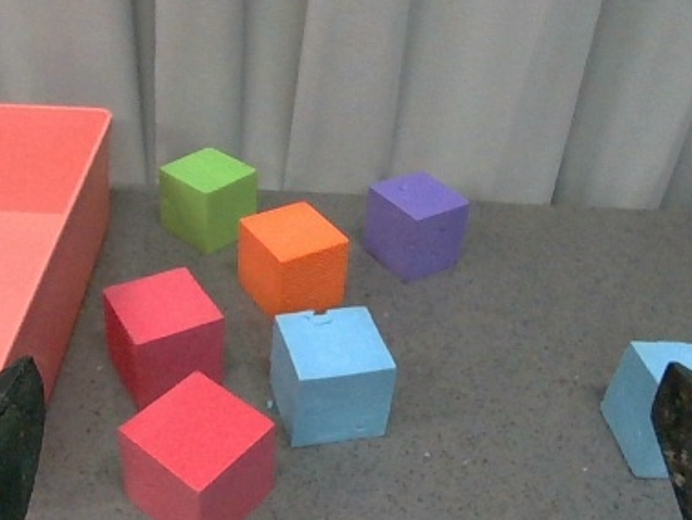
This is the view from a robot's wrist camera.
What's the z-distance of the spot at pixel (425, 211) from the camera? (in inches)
In this image, the depth of the spot at pixel (425, 211) is roughly 23.4 in.

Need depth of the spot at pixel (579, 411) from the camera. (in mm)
The estimated depth of the spot at pixel (579, 411) from the camera is 513 mm.

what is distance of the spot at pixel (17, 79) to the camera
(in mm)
The distance from the camera to the spot at pixel (17, 79) is 636 mm.

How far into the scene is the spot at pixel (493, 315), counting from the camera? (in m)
The camera is separated from the spot at pixel (493, 315) by 0.594 m.

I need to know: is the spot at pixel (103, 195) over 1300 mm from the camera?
no

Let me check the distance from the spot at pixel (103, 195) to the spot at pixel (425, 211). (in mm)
The real-world distance between the spot at pixel (103, 195) and the spot at pixel (425, 211) is approximately 263 mm.

